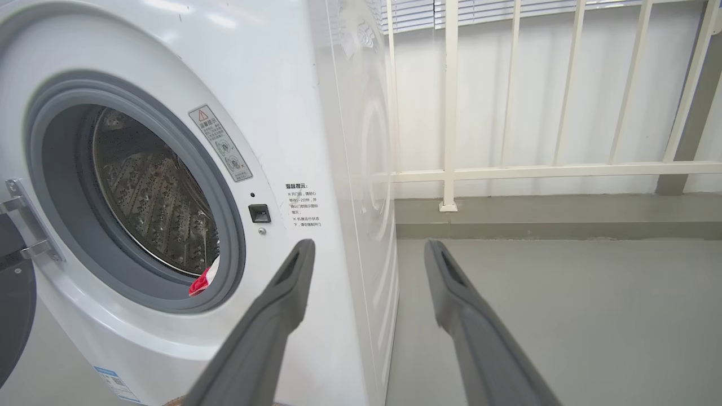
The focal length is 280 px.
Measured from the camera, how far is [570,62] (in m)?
0.845

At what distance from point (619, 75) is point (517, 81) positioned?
0.330 m

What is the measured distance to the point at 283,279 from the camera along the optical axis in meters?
0.081

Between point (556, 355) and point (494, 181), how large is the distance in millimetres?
699

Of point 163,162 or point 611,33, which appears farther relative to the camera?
point 611,33

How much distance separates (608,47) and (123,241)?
1403 mm

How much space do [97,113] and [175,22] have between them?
263 mm

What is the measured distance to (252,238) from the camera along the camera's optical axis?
0.315 m

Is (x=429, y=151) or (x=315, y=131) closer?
(x=315, y=131)

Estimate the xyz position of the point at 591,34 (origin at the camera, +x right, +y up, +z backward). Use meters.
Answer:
(0.752, 0.543, -0.850)

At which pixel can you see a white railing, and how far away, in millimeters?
[451,113], 915 millimeters

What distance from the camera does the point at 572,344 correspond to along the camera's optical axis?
0.577 m

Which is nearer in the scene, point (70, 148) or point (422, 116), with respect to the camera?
point (70, 148)

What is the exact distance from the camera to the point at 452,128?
3.062ft

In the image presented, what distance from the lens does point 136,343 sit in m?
0.428

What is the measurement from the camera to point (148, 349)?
1.398 ft

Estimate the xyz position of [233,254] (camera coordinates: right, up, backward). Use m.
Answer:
(-0.154, -0.065, -0.328)

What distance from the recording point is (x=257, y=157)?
0.823 ft
